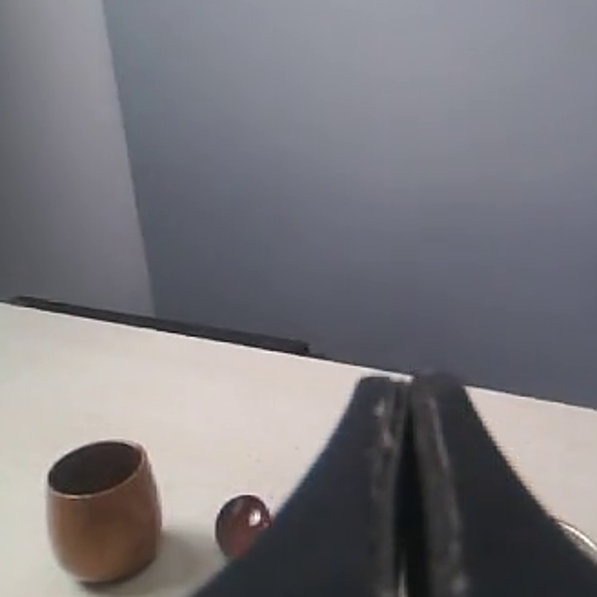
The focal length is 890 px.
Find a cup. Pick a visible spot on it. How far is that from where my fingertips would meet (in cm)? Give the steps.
Where the fingertips would meet: at (411, 436), depth ≈ 12.0 cm
Cup: at (102, 510), depth ≈ 59.7 cm
Ahead = object depth − fingertip depth = 59.7 − 12.0 = 47.7 cm
Right of the fingertips ≈ -20.6 cm
Down from the fingertips ≈ 17.4 cm
Distance = √(ahead² + right² + down²) = √(47.7² + (-20.6)² + 17.4²) = 54.8 cm
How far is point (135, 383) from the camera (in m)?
0.89
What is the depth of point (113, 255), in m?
1.48
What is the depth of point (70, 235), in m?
1.52
